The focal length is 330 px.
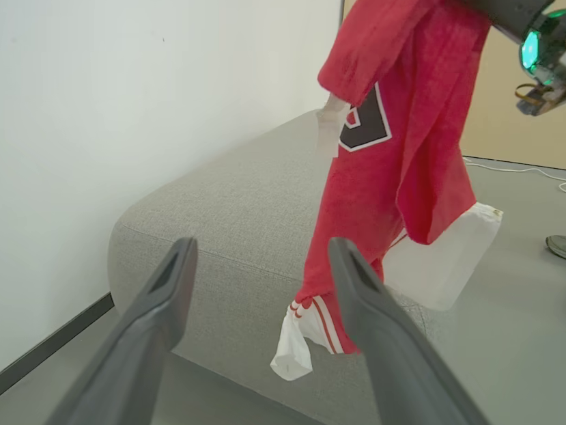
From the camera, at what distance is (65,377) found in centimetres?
66.7

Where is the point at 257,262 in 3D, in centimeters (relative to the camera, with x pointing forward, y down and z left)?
(46.2, 7.1, 3.6)

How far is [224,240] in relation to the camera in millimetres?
494

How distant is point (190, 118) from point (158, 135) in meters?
0.128

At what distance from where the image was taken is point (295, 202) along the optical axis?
55.8 centimetres

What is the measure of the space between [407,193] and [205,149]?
89.6cm

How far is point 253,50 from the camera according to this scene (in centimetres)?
115.8

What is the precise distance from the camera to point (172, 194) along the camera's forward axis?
2.010 feet

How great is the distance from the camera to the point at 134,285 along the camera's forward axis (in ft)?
1.821

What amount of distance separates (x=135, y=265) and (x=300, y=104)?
1269mm

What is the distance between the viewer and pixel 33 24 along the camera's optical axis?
55.0cm

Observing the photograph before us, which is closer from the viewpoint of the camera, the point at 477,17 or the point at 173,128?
the point at 477,17

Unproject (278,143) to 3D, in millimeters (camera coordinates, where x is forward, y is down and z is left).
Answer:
(857, -176, 12)

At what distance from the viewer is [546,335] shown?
798 millimetres

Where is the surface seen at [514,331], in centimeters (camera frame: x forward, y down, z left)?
(81.5, 29.3, -57.3)

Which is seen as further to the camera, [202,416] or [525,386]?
[525,386]

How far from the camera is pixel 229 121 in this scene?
113.1cm

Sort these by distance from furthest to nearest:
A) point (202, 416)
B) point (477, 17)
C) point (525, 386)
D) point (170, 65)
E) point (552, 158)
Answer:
point (552, 158) → point (170, 65) → point (525, 386) → point (202, 416) → point (477, 17)

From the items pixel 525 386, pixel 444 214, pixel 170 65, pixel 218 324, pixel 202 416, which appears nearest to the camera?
pixel 444 214

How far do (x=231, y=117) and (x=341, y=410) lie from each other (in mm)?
941

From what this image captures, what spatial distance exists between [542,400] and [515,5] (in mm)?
780

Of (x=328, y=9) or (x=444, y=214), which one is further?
(x=328, y=9)

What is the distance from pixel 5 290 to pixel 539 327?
3.966 feet
